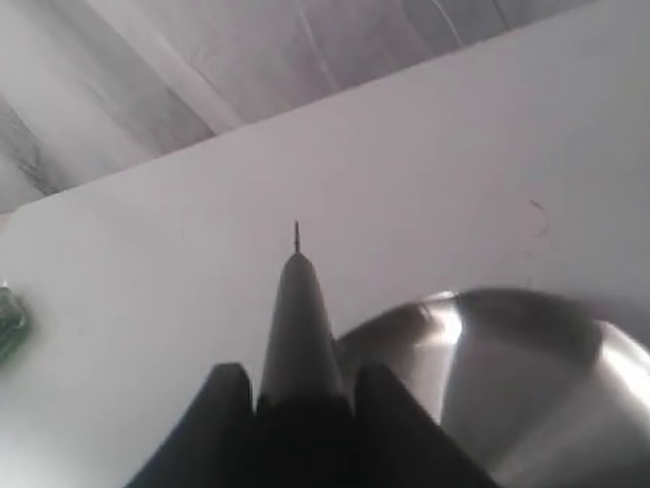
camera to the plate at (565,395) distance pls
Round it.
36 cm.
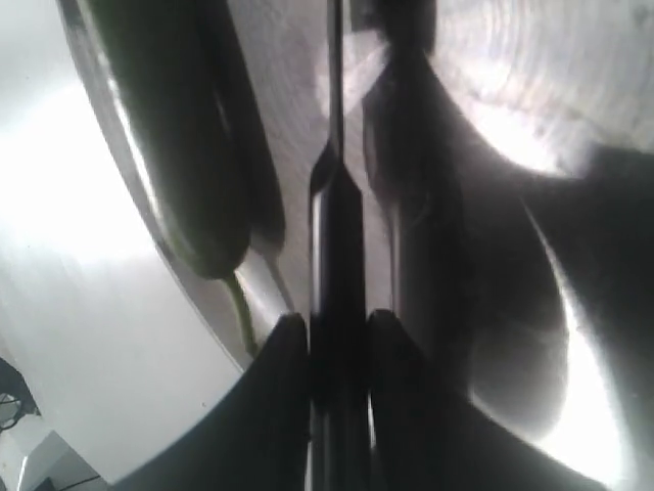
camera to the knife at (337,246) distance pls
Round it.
10 cm.
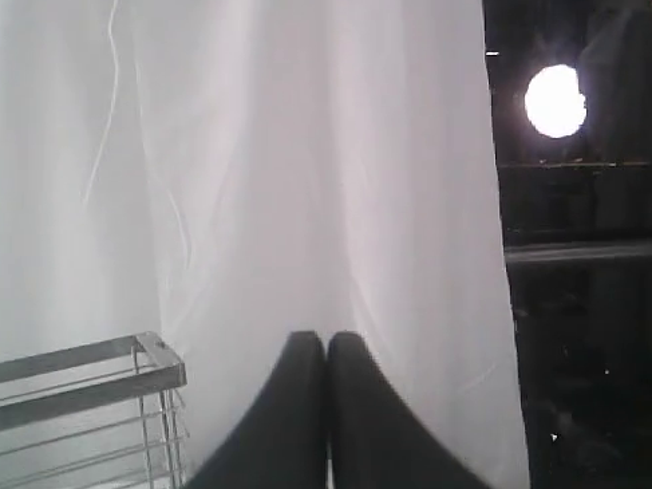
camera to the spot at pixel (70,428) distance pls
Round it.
75 cm.
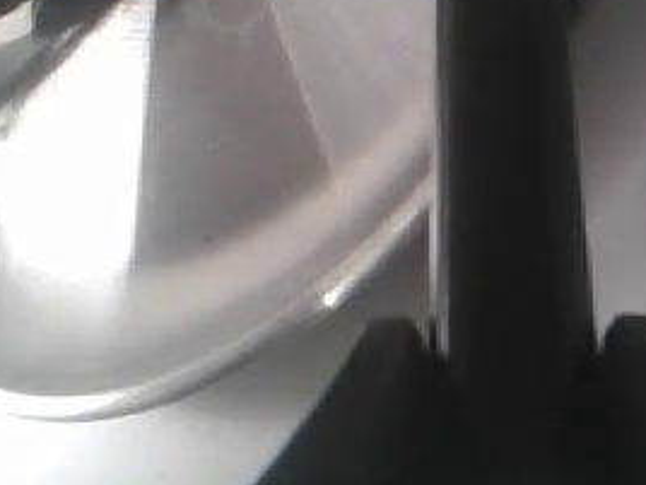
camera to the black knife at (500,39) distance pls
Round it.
12 cm.
